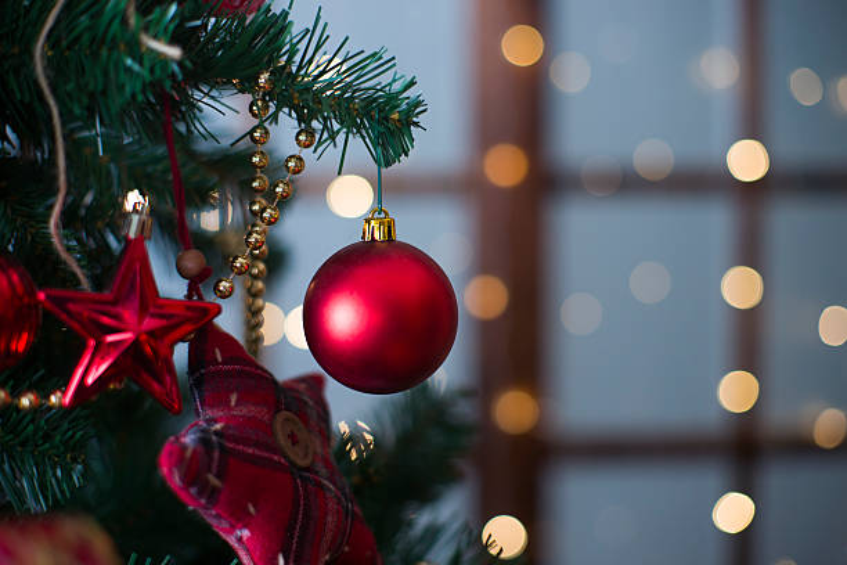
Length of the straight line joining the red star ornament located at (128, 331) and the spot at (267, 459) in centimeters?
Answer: Approx. 7.4 cm
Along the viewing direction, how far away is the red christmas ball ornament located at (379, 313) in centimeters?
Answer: Approx. 44.6 cm
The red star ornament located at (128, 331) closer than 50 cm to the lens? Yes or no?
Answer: Yes
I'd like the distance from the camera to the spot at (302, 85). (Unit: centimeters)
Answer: Approx. 45.8 cm
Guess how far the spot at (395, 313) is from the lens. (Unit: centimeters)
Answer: Approx. 44.6 cm
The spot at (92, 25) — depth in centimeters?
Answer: Approx. 40.7 cm
